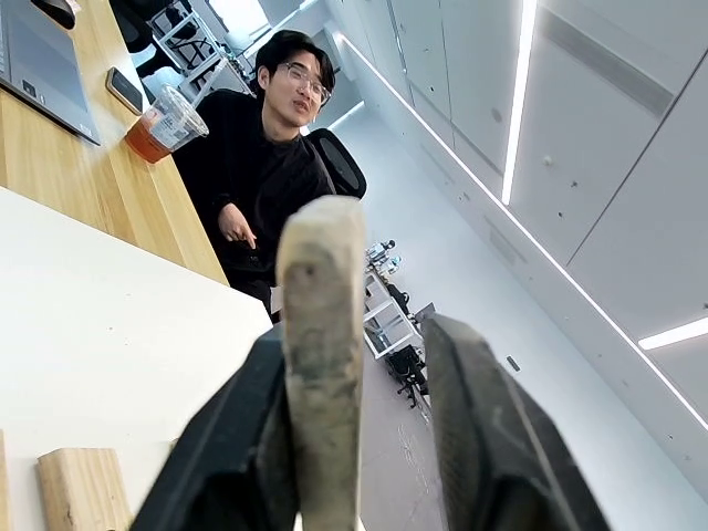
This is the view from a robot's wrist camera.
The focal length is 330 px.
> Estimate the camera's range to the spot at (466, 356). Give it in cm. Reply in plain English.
The camera is separated from the spot at (466, 356) by 6.9 centimetres.
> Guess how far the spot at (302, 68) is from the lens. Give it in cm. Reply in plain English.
The spot at (302, 68) appears at a camera distance of 90.5 centimetres.
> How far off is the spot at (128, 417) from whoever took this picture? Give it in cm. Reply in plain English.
The range from the camera to the spot at (128, 417) is 28.2 centimetres.
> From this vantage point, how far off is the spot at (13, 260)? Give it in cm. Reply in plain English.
The camera is separated from the spot at (13, 260) by 27.1 centimetres.
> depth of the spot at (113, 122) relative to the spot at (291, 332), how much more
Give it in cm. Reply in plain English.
The extra depth of the spot at (113, 122) over the spot at (291, 332) is 52.8 centimetres.
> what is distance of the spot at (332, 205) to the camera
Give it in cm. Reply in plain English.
The range from the camera to the spot at (332, 205) is 6.2 centimetres.
